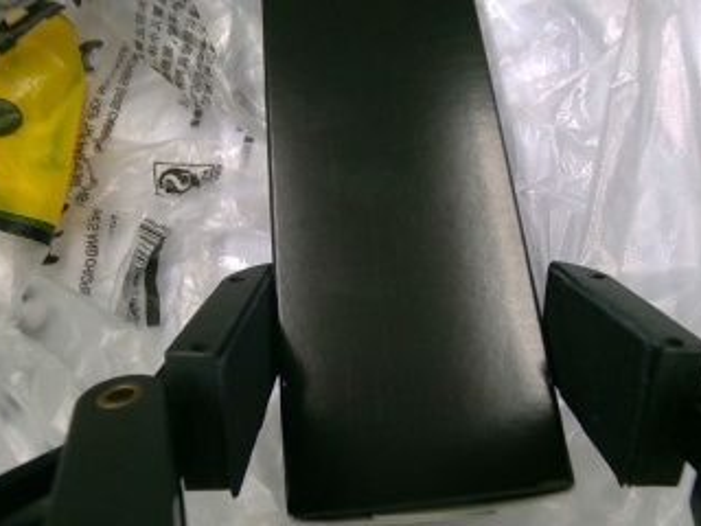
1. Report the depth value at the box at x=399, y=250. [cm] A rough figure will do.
8 cm
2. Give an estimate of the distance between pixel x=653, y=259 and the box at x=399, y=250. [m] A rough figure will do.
0.10 m
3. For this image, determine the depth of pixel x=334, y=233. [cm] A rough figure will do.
8 cm
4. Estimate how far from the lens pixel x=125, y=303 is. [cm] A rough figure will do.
15 cm
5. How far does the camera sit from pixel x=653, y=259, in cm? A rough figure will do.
14 cm
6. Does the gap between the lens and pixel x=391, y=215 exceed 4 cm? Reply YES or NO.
YES
